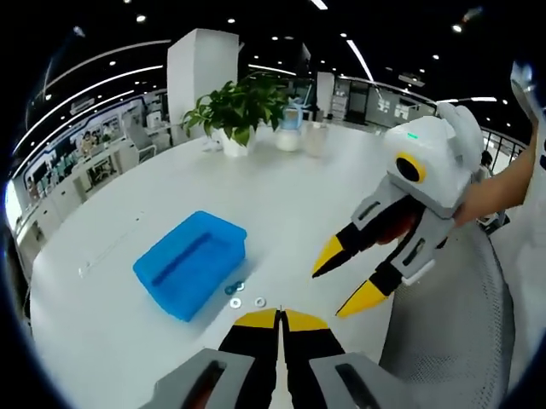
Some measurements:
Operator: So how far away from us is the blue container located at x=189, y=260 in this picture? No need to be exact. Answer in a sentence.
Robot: The camera is separated from the blue container located at x=189, y=260 by 285 mm.
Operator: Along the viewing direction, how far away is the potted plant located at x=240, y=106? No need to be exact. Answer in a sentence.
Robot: Along the camera's viewing axis, the potted plant located at x=240, y=106 is 476 mm out.
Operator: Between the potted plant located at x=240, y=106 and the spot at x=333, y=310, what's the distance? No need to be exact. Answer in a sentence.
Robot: Measured point to point, the potted plant located at x=240, y=106 and the spot at x=333, y=310 are 587 mm apart.
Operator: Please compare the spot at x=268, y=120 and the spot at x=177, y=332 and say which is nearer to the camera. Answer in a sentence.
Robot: In the comparison between the spot at x=268, y=120 and the spot at x=177, y=332, the closer to the camera is the spot at x=177, y=332.
